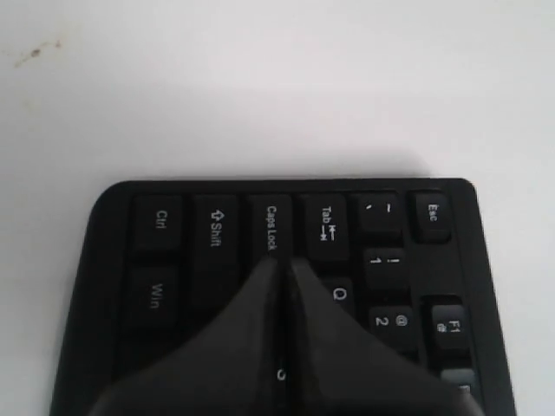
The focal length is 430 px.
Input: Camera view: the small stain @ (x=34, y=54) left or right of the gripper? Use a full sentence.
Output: In this image, the small stain @ (x=34, y=54) sits on the gripper's left.
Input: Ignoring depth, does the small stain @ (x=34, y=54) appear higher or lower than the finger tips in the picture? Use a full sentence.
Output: In the picture, the small stain @ (x=34, y=54) appears higher than the finger tips.
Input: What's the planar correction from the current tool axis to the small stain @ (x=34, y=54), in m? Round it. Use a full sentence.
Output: In the gripper frame, pointing the fingers straight at the small stain @ (x=34, y=54) calls for a shift of 0.10 meters left and 0.06 meters up.
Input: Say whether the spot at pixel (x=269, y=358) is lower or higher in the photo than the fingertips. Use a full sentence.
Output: The spot at pixel (x=269, y=358) is lower in the photo.
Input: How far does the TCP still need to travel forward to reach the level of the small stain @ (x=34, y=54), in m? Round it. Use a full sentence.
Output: For the fingertips to be even with the small stain @ (x=34, y=54), the arm must advance 0.09 meters.
